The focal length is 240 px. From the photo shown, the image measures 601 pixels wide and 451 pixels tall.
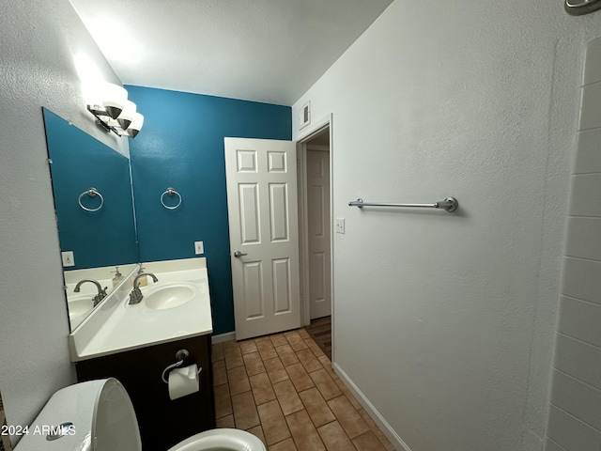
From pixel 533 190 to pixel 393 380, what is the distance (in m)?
1.15

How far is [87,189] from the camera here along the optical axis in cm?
123

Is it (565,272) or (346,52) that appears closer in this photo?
(565,272)

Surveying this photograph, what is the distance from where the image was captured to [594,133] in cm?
58

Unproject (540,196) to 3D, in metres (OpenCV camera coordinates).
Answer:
(0.70, -0.08, 0.70)

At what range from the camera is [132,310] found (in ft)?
4.56

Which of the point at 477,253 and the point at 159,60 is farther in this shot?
the point at 159,60

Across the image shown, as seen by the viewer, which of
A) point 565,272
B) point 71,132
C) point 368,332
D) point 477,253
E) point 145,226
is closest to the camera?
point 565,272

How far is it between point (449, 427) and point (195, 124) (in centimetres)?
262

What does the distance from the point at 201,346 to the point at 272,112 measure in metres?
2.12

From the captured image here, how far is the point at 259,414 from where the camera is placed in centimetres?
155

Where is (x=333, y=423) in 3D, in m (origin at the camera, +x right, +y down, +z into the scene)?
(0.21, 1.22, 1.48)

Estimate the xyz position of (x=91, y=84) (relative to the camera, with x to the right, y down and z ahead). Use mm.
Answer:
(-1134, -767, 1299)

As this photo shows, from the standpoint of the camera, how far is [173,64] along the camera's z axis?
1666 mm

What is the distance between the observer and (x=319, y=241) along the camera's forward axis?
2760 millimetres

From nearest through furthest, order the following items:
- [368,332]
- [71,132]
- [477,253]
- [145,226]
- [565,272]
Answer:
[565,272] → [477,253] → [71,132] → [368,332] → [145,226]

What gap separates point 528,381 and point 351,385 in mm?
1209

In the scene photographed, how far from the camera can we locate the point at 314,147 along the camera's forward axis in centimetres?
262

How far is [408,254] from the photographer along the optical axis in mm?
1178

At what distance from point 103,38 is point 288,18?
107 cm

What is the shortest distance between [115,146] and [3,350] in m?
1.50

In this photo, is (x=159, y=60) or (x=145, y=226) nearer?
(x=159, y=60)

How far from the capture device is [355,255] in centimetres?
160
